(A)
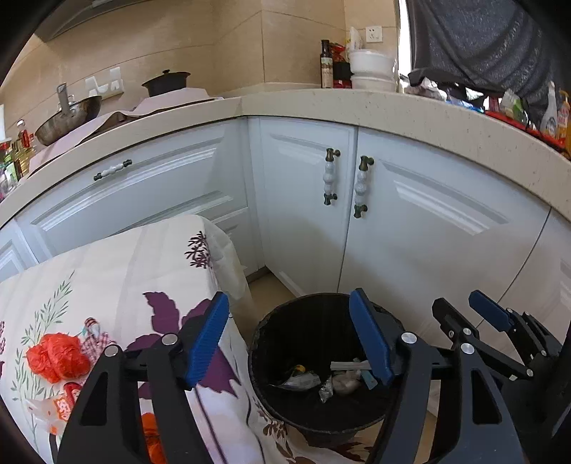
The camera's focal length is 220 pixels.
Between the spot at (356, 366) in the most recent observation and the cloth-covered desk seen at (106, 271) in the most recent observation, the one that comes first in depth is the cloth-covered desk seen at (106, 271) in the most recent observation.
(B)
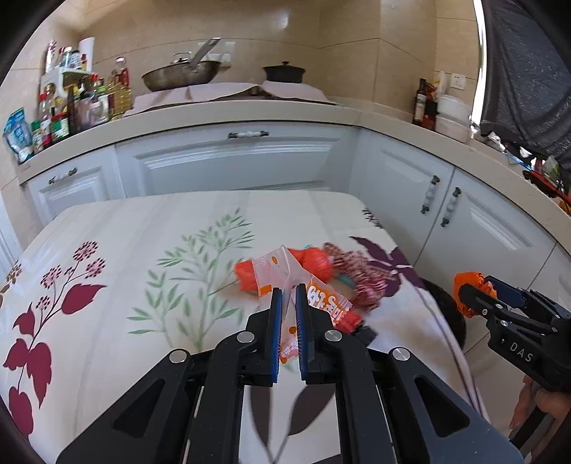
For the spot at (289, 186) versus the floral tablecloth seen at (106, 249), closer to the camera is the floral tablecloth seen at (106, 249).
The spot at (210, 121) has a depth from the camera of 0.50 m.
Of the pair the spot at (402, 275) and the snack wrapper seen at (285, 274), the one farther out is the spot at (402, 275).
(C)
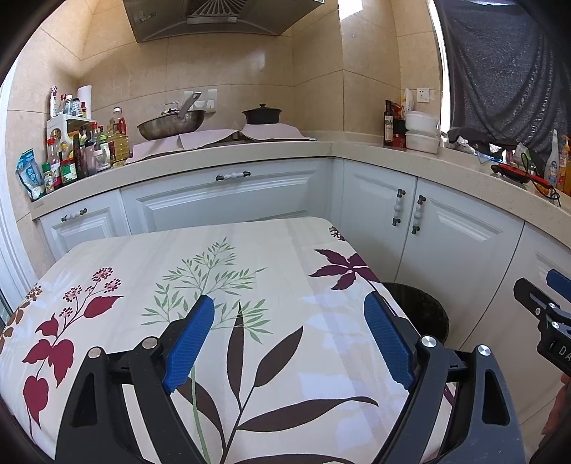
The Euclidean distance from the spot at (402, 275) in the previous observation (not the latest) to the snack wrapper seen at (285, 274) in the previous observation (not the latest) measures 0.18 m.
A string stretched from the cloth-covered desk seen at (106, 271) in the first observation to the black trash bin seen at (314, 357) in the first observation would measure 0.43 m.
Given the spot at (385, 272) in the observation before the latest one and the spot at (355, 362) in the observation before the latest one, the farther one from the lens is the spot at (385, 272) in the observation before the latest one.
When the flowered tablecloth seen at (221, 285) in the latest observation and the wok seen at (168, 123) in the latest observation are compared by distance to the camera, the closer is the flowered tablecloth.
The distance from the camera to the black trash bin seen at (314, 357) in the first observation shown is 0.43 m.
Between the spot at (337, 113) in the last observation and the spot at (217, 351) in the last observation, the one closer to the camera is the spot at (217, 351) in the last observation.
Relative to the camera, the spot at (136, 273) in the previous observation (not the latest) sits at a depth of 0.23 m.
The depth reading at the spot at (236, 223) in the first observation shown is 0.77 m.
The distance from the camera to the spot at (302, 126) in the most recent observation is 1.19 m.
